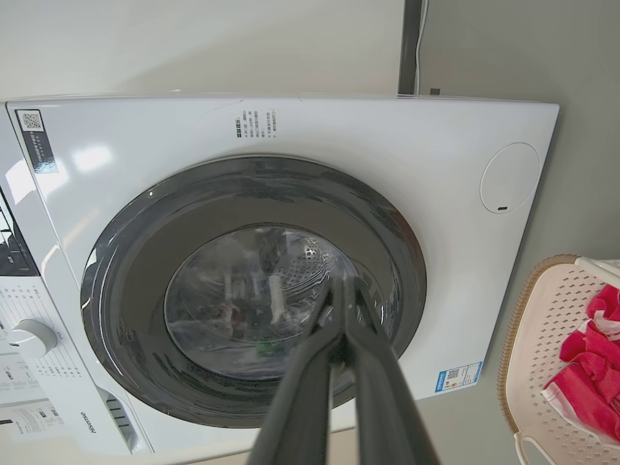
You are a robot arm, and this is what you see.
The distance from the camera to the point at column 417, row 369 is 58.9 cm.
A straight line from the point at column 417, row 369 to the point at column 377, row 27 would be 73.7 cm long.
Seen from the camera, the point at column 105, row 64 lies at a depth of 66.3 cm.
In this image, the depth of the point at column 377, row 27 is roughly 72.1 cm.
